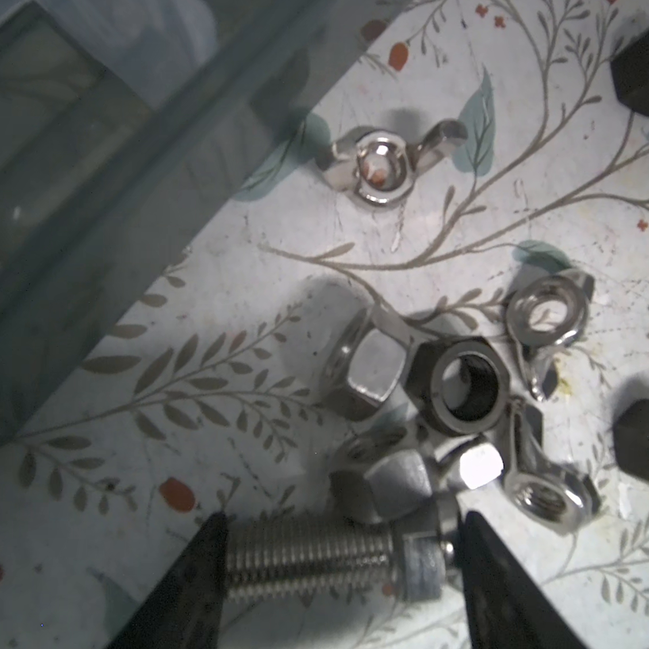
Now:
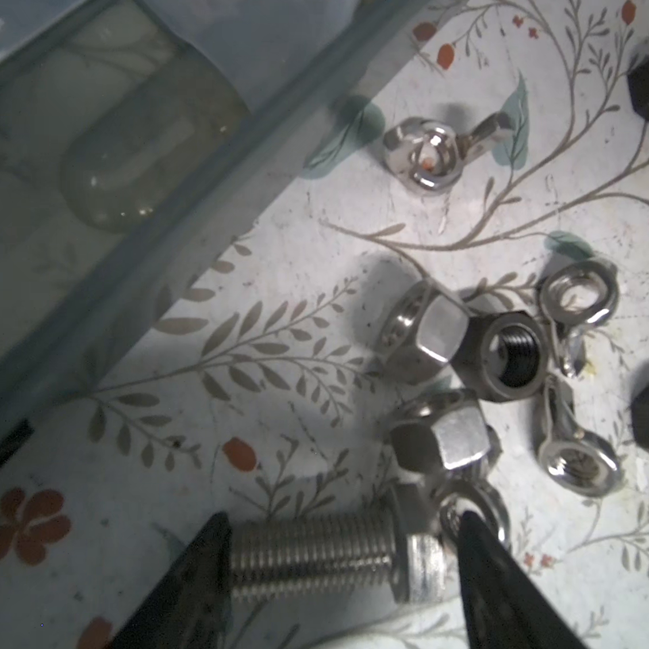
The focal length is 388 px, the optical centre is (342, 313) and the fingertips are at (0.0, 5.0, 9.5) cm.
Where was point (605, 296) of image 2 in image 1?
[573, 316]
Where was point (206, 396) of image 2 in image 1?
[140, 436]
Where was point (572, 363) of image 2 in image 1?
[540, 386]
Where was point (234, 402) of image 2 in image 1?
[170, 441]
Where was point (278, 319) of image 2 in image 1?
[216, 352]
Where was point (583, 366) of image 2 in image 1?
[555, 388]
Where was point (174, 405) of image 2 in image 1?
[106, 447]
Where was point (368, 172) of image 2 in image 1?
[312, 190]
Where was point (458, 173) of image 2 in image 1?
[411, 184]
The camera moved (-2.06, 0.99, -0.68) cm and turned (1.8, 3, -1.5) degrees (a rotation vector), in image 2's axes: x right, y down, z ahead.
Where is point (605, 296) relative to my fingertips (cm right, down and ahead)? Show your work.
Same point in image 1: (573, 316)
Lens distortion: small
Without the rotation = (573, 316) rotated by (-1.8, -3, 1.5) degrees = (546, 334)
Shift in x = 546 - 605 = -59 px
Pixels from centre = 546 - 342 = 204 px
Depth = (focal length * move right - pixels from centre * move ahead) / shift = (388 * (-2.06) - 204 * (-0.68)) / (-59) = (-799.28 - (-138.72)) / (-59) = -660.56 / (-59) = 11.2 cm
Right of the camera = (x - centre x) * depth / focal length = (605 - 342) * 11.2 / 388 = 7.6 cm
Down from the camera = (y - centre y) * depth / focal length = (296 - 313) * 11.2 / 388 = -0.5 cm
From the fingertips = (right, down, depth) - fingertips = (7.6, -0.5, 11.2) - (0.0, 5.0, 9.5) = (7.6, -5.5, 1.7) cm
Would the fingertips close on that exact spot? no
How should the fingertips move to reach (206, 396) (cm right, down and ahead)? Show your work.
Same point in image 1: (140, 436)
Lens distortion: small
Without the rotation = (140, 436) rotated by (-1.8, -3, 1.5) degrees = (108, 448)
Shift in x = 108 - 206 = -98 px
Pixels from centre = 108 - 342 = -234 px
Depth = (focal length * move right - pixels from centre * move ahead) / shift = (388 * (-2.06) - (-234) * (-0.68)) / (-98) = (-799.28 - 159.12) / (-98) = -958.4 / (-98) = 9.8 cm
Right of the camera = (x - centre x) * depth / focal length = (206 - 342) * 9.8 / 388 = -3.4 cm
Down from the camera = (y - centre y) * depth / focal length = (396 - 313) * 9.8 / 388 = 2.1 cm
From the fingertips = (right, down, depth) - fingertips = (-3.4, 2.1, 9.8) - (0.0, 5.0, 9.5) = (-3.4, -2.9, 0.3) cm
Would the fingertips close on that exact spot? no
